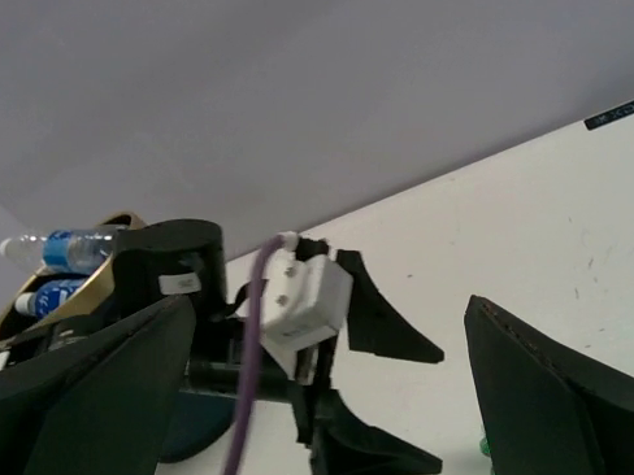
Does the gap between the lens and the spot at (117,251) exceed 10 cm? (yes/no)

yes

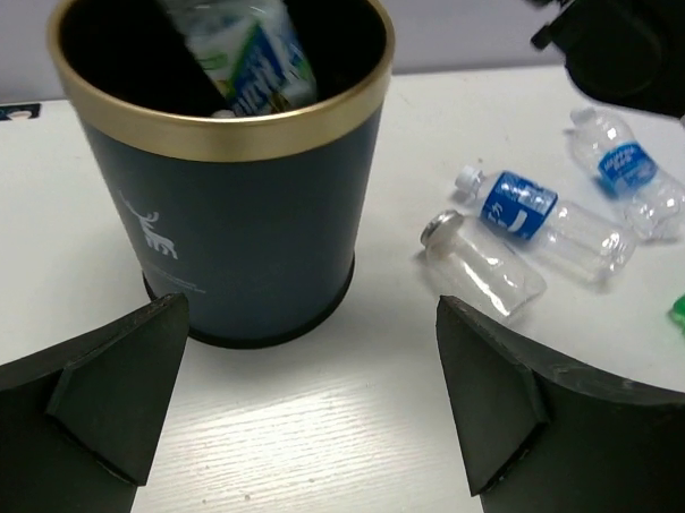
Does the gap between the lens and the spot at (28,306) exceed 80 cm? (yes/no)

no

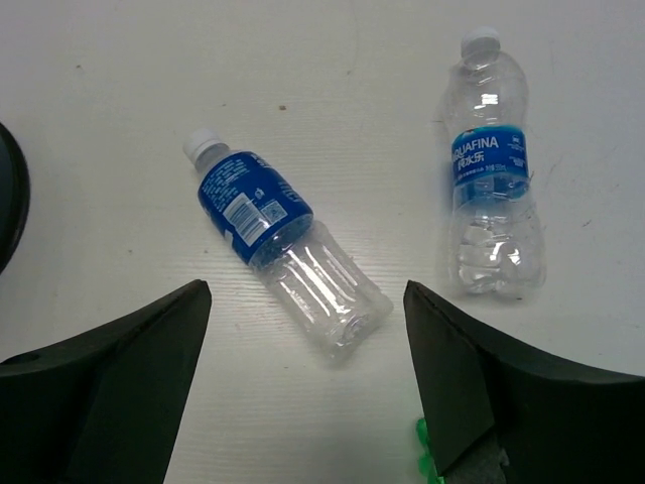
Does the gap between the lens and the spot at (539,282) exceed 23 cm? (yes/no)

yes

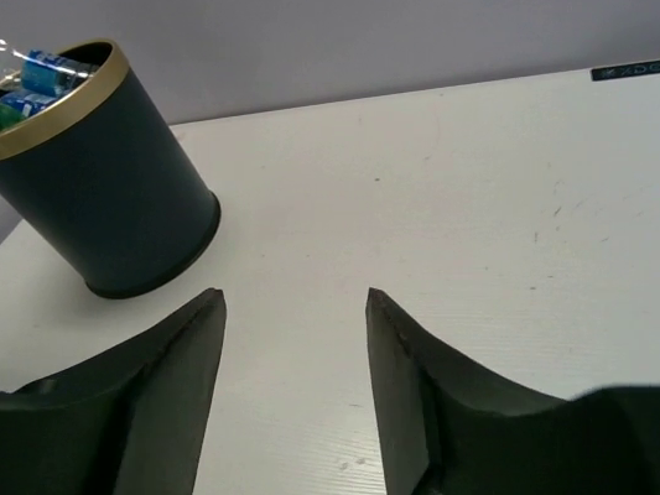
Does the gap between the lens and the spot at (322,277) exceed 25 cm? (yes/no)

yes

